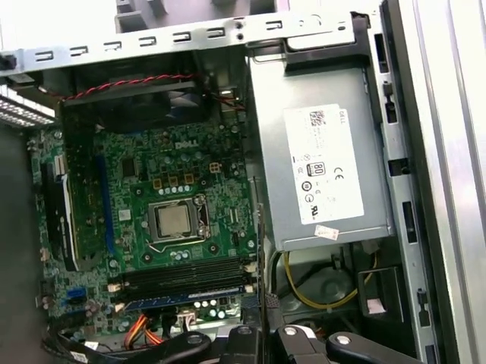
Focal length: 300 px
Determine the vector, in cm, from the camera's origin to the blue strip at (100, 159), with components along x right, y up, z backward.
(-15.7, 2.9, -33.5)

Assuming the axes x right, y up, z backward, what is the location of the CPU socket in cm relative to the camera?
(-7.0, -4.1, -33.5)

